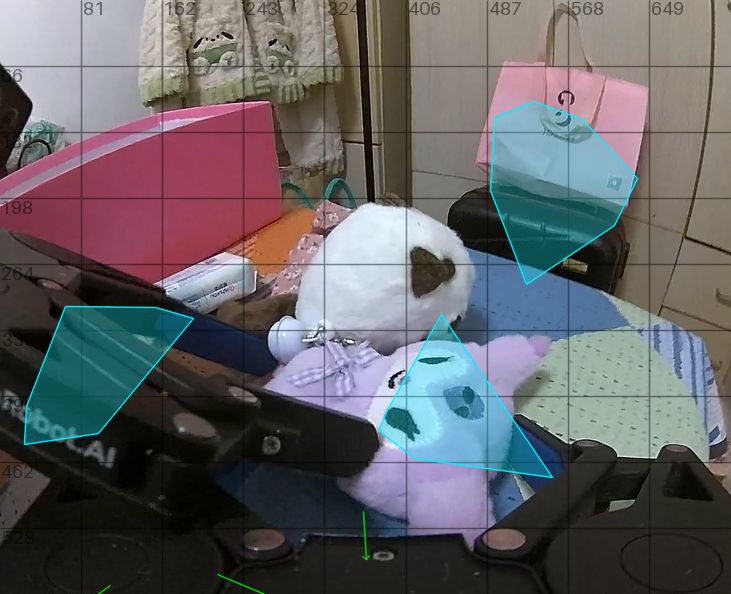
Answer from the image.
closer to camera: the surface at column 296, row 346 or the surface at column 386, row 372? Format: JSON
{"estimate": "surface at column 386, row 372"}

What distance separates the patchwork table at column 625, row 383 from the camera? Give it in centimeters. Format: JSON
{"estimate_cm": 17.7}

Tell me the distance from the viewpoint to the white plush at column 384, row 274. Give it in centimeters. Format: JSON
{"estimate_cm": 15.6}

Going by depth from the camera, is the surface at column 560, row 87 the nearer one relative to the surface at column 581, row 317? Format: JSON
{"estimate": false}

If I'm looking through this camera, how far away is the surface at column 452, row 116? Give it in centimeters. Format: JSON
{"estimate_cm": 89.3}

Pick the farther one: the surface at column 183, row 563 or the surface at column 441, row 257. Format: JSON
{"estimate": "surface at column 441, row 257"}

